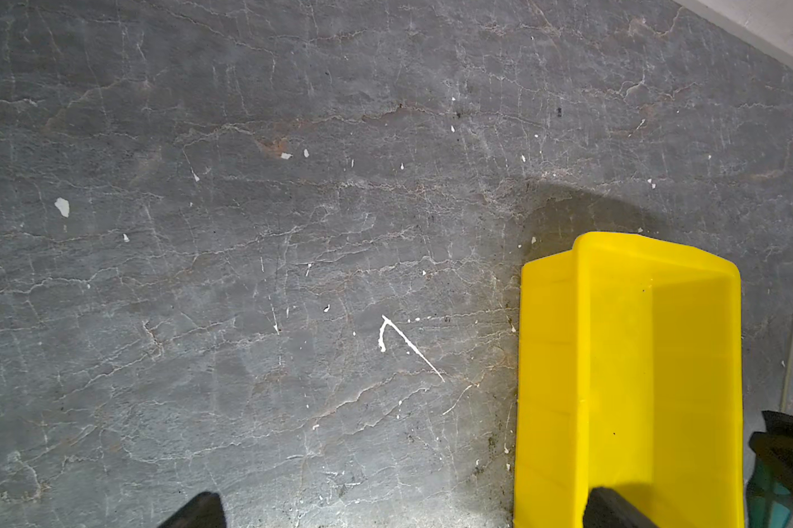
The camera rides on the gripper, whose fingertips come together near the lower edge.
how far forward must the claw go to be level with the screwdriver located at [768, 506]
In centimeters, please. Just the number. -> 15.7
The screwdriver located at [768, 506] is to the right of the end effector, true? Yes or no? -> yes
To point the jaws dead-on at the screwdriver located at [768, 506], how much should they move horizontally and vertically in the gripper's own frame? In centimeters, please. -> right: 31.9, down: 20.7
